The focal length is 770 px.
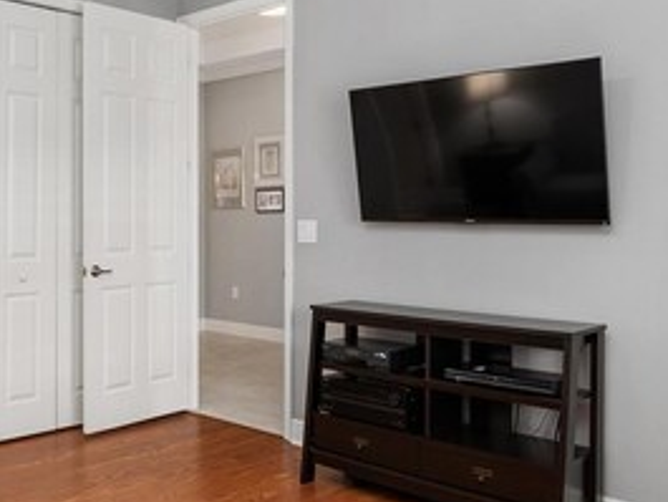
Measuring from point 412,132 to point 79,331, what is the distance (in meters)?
2.14

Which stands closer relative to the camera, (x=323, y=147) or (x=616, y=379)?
(x=616, y=379)

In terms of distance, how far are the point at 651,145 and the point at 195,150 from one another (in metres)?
2.56

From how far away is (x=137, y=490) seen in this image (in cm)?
338

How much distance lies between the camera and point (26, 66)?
3876 millimetres

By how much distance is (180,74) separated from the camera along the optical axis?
15.2ft

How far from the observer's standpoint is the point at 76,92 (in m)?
4.14

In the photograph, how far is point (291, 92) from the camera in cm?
421

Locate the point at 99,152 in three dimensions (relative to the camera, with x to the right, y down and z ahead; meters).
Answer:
(-1.32, -0.56, 4.14)

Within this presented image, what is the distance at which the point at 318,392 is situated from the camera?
3.67 meters

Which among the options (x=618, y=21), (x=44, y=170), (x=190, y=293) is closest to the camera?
(x=618, y=21)

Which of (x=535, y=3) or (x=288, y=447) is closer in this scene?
(x=535, y=3)

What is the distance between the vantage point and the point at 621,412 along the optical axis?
3.36m

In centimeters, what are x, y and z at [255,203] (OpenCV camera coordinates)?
(-80, -48, 759)

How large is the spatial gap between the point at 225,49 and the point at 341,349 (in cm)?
439

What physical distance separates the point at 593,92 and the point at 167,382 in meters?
2.80

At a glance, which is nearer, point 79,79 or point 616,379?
point 616,379

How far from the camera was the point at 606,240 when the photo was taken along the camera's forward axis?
3.35 metres

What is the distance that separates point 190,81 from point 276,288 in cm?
310

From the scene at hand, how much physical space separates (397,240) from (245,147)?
4028 mm

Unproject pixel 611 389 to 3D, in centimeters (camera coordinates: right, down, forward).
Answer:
(104, 53, 338)

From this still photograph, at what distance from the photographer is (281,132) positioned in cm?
732

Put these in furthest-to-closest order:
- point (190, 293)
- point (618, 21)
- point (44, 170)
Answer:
point (190, 293)
point (44, 170)
point (618, 21)
